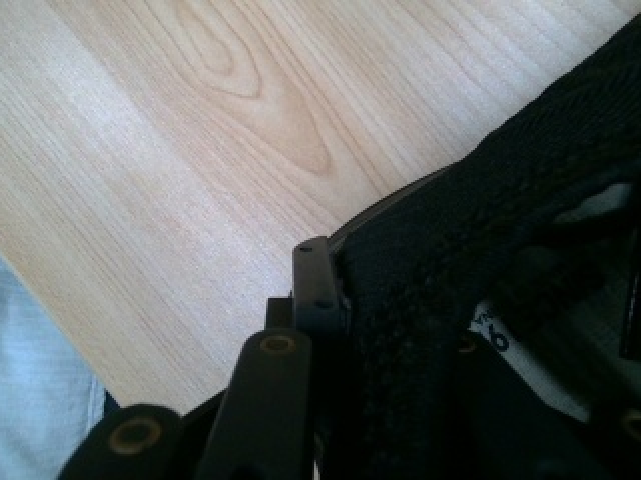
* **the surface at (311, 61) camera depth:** 0.151m
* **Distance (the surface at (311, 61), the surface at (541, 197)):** 0.107m
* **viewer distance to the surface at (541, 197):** 0.068m
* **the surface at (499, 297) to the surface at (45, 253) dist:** 0.165m
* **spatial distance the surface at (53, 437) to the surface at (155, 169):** 0.176m
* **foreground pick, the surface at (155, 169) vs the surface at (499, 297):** the surface at (499, 297)
